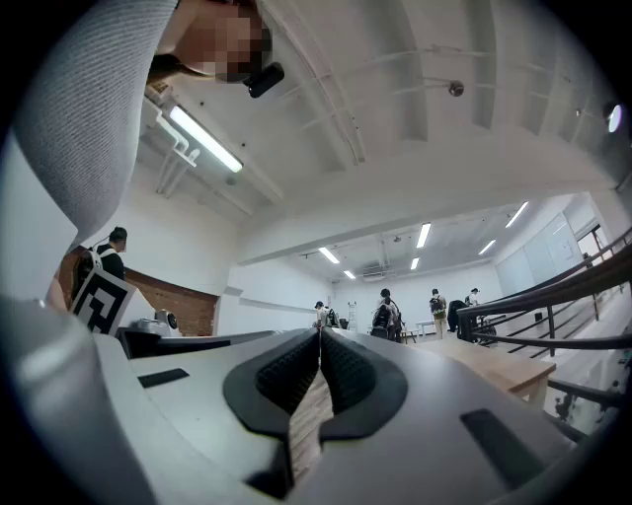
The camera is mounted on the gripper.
The spot at x=265, y=341 appears at a camera distance of 86 millimeters.
